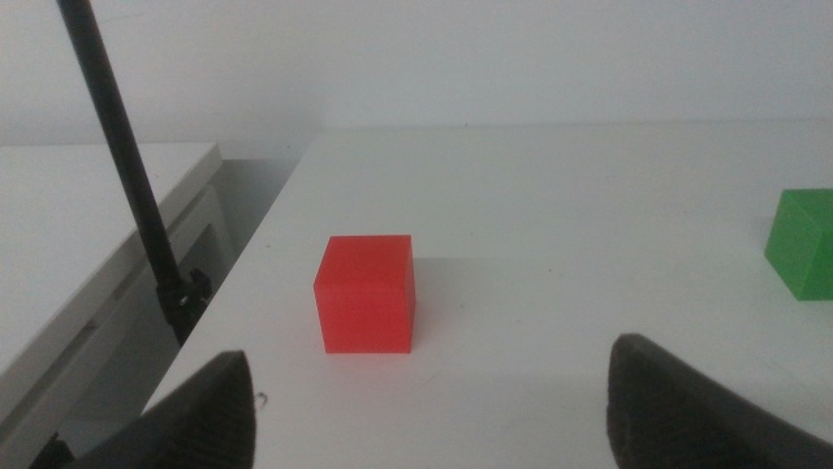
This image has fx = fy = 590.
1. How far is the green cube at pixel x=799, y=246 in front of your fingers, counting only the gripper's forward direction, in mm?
About 229 millimeters.
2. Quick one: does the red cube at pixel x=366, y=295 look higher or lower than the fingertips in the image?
Higher.
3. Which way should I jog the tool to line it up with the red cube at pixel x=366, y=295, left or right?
Left.
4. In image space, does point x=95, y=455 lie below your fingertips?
Yes.
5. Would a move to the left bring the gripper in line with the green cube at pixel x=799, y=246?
No.
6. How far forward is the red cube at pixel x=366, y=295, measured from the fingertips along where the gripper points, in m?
About 0.184 meters.
